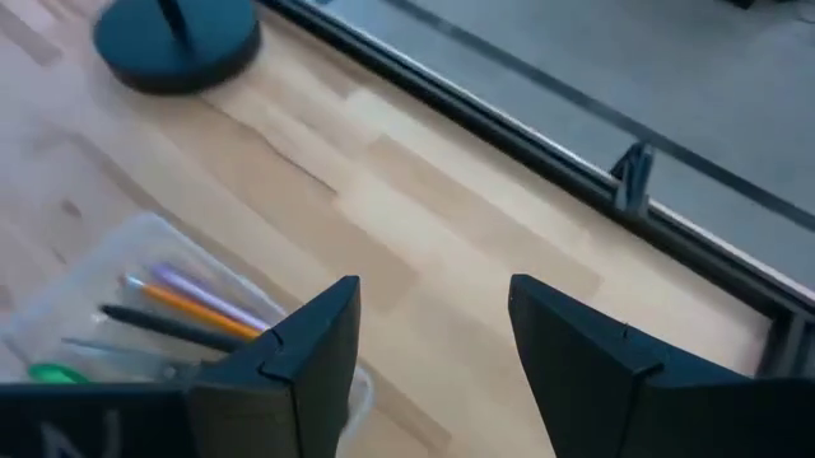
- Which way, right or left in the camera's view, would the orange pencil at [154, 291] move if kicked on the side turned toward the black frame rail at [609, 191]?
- left
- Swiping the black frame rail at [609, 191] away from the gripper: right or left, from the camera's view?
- right
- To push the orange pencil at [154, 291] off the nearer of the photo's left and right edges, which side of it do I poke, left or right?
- right
